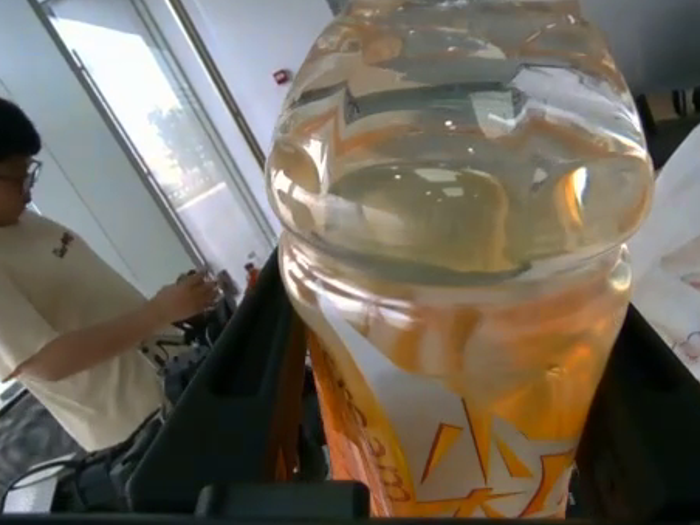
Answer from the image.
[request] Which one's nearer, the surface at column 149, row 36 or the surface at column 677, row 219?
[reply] The surface at column 677, row 219 sits closer.
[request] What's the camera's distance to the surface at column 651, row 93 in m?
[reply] Looks like 0.794 m.
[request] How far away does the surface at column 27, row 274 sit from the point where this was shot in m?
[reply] It's about 0.983 m away.
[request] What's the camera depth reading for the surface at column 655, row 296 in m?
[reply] 0.493 m from the camera.
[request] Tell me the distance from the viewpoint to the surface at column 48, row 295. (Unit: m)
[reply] Close to 1.004 m.
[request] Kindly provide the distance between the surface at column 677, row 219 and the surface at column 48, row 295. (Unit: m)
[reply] approx 1.045 m
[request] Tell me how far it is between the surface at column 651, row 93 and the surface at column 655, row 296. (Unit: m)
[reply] Straight line: 0.470 m.
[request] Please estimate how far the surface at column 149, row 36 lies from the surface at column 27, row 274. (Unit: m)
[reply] Close to 3.169 m.
